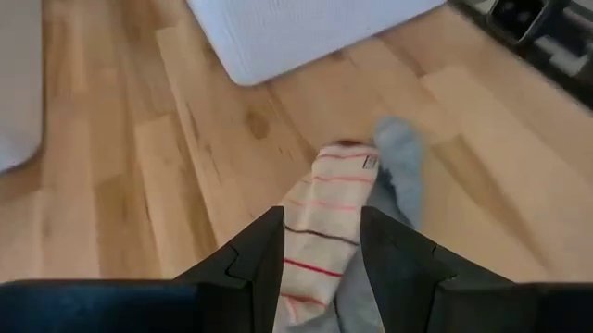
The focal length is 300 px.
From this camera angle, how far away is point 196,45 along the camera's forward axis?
34.1 cm

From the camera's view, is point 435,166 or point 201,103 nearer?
point 435,166

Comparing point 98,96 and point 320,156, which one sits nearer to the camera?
point 320,156

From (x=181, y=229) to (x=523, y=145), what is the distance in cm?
27.5

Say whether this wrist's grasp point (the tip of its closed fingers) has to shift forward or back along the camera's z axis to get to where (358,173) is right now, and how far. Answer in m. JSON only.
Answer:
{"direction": "forward", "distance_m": 0.109}

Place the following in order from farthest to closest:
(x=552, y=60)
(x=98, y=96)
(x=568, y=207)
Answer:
(x=98, y=96), (x=552, y=60), (x=568, y=207)

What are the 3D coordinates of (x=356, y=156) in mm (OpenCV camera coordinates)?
(43, -9, 224)

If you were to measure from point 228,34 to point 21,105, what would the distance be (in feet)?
0.697

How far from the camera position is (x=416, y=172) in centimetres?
23.1

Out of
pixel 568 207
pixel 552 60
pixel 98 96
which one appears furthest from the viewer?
pixel 98 96

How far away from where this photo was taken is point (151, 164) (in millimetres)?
263

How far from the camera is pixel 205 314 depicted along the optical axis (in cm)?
3.5

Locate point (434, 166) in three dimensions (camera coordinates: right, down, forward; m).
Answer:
(0.106, -0.002, 0.233)

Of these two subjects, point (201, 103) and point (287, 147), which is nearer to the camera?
point (287, 147)

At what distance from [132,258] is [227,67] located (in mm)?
181

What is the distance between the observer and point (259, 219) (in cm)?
9.1

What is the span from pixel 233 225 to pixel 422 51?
24.7 cm

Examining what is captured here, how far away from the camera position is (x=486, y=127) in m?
0.246

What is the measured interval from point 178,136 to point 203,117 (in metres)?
0.029

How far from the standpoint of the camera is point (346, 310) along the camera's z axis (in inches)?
7.43

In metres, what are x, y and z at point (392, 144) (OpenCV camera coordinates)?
(0.077, -0.020, 0.244)

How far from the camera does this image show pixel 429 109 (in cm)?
26.1

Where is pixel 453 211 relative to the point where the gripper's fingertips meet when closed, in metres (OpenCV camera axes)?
(0.101, 0.011, 0.104)

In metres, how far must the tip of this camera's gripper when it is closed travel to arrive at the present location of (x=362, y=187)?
0.109

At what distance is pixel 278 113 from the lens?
27.7 centimetres

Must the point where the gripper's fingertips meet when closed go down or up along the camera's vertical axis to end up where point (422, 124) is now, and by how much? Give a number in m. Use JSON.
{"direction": "up", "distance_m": 0.057}

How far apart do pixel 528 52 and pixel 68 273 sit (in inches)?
16.91
